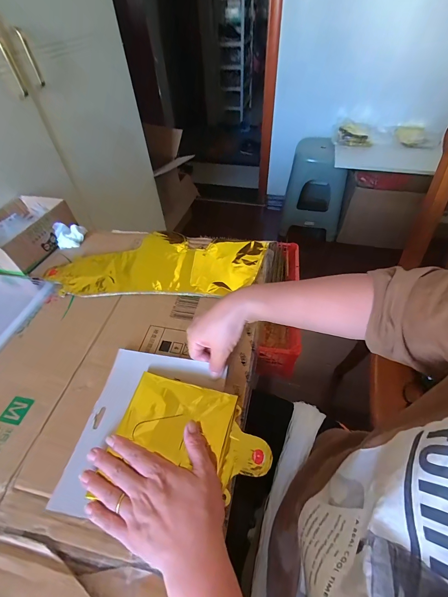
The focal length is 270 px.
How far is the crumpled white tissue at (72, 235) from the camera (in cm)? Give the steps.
Endpoints: (53, 231), (87, 231)
Real size ≈ 7.3 cm
Size in the image = 87 - 53 = 34 px
Depth = focal length * real size / size in the image = 270 * 7.3 / 34 = 58.0 cm
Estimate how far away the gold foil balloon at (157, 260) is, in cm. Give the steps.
Endpoints: (48, 270), (259, 270)
Real size ≈ 42.0 cm
Size in the image = 259 - 48 = 211 px
Depth = focal length * real size / size in the image = 270 * 42.0 / 211 = 53.7 cm
